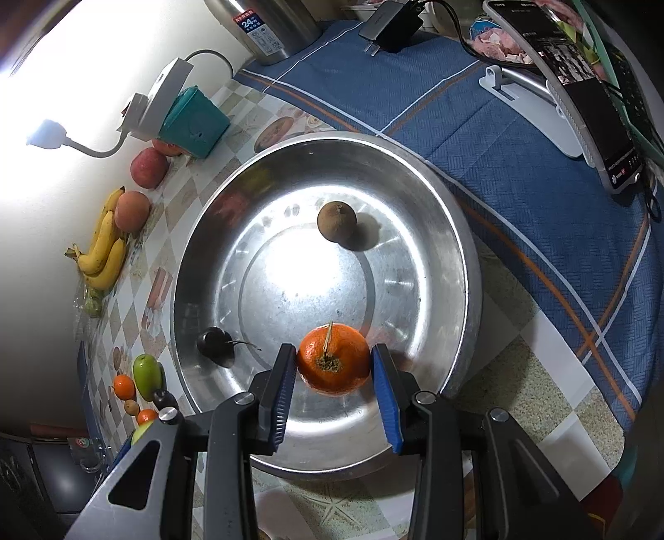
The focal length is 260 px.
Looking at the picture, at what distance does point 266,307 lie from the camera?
0.19 meters

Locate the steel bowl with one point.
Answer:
(468, 266)

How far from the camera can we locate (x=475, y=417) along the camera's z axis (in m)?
0.07

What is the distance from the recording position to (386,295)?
15.2 cm

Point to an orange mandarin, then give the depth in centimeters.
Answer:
(333,358), 11.3 centimeters

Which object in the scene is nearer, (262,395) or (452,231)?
(262,395)

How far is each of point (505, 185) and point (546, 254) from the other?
0.172ft

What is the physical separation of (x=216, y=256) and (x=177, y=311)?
0.06m

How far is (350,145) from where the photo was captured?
0.485ft

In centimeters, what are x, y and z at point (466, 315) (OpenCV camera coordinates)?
(6.0, 1.3, 10.1)

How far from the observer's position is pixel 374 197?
0.533 feet

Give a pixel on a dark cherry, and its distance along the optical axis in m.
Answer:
[214, 342], 0.189 m

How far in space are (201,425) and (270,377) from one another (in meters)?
0.03

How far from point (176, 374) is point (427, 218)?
0.28 metres

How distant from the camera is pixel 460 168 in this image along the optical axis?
14.5 cm

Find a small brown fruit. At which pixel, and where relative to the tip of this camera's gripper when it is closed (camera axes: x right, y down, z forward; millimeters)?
[335,221], offset (2, -75, 23)

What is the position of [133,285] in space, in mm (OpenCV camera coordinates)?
(-314, 0, 316)

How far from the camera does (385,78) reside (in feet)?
0.62

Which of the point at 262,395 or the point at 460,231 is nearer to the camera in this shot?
the point at 262,395

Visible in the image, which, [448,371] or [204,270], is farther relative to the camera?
[204,270]

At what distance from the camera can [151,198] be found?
0.36 metres
